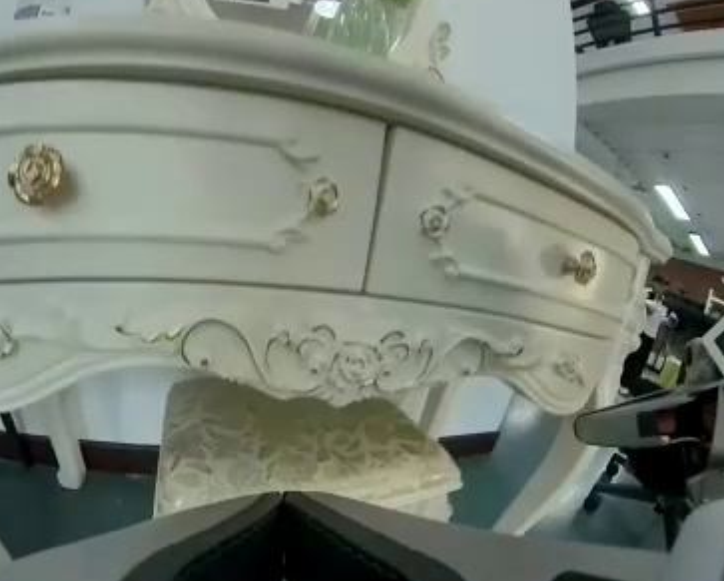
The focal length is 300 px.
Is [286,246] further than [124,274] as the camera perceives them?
Yes

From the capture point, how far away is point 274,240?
0.188 m

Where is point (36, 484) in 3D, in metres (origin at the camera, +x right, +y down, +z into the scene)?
(-0.775, 0.449, 0.362)

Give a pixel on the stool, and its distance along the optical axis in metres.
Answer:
[304, 444], 0.298 metres

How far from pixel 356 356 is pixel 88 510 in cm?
75.3

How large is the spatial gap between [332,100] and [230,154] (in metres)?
0.073

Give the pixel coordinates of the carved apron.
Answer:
[312,356]

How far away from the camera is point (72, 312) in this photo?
0.424ft

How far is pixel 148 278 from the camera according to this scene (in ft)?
0.501

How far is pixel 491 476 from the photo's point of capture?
938 millimetres

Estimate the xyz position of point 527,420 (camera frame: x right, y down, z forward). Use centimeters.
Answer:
(73.9, 51.8, 121.7)

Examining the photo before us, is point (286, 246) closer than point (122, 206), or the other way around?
point (122, 206)

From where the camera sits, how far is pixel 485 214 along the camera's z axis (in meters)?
0.248

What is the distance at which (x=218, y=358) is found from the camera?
7.12 inches

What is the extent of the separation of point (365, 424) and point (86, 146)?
384mm

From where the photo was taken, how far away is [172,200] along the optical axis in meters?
0.152

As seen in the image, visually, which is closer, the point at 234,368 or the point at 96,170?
the point at 96,170

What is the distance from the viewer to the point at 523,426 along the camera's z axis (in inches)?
47.96

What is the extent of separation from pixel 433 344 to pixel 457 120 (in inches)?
6.64
